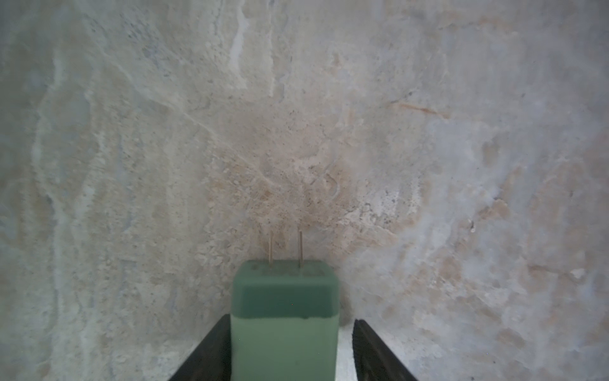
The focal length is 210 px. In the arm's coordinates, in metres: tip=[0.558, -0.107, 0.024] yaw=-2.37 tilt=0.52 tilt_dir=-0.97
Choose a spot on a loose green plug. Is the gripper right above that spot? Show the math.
Loose green plug: at (285, 290)
Spot straight below the gripper: (296, 320)
Offset right in the picture ~ -0.006 m
Offset up in the picture ~ 0.018 m
Picture right, in the arm's axes = (cos(yaw), sin(yaw)) = (cos(-2.37), sin(-2.37)) = (-0.717, -0.697)
Picture up, in the arm's axes = (-sin(yaw), cos(yaw)) = (0.697, -0.717)
Move = offset right * picture right + offset up * picture up = -0.006 * (-0.717, -0.697) + 0.018 * (0.697, -0.717) = (0.017, -0.009) m
Target = tip + move = (0.558, -0.107) + (0.017, -0.009) = (0.575, -0.116) m
Distance to move = sqrt(0.017**2 + (-0.009)**2) = 0.019 m
Lined up (within 0.02 m)? 0.019 < 0.02, so yes
